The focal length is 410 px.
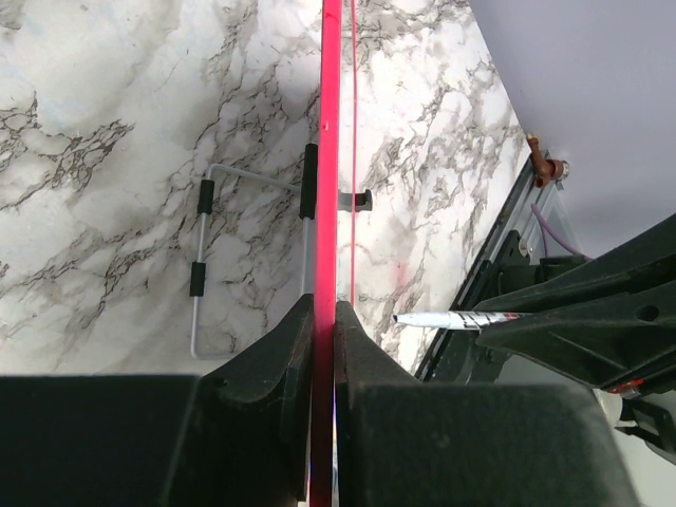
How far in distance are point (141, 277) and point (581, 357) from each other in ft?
0.937

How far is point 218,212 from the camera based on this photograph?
0.335 metres

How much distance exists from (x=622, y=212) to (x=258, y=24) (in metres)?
0.729

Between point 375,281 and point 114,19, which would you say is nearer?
point 114,19

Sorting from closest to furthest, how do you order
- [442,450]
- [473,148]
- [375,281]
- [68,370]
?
[442,450] → [68,370] → [375,281] → [473,148]

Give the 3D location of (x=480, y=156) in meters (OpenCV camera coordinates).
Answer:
(0.208, -0.152, 0.616)

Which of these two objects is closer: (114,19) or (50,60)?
(50,60)

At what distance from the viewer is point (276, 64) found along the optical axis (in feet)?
1.252

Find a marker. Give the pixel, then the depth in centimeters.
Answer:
(454, 318), 22.5 centimeters

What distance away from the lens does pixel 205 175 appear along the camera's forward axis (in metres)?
0.329

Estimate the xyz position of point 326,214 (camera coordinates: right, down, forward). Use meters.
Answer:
(-0.004, -0.013, 0.124)

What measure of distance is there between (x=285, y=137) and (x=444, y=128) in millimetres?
267

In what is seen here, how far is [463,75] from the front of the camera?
1.971ft

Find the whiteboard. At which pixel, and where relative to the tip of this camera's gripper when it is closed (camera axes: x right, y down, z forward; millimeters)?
(329, 158), offset (3, -49, -24)

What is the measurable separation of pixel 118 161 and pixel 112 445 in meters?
0.302

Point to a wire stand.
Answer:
(202,265)

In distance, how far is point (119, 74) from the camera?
29.1cm

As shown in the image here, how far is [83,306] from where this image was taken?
26.8 cm

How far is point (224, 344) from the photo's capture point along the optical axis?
1.086 ft

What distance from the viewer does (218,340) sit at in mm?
328
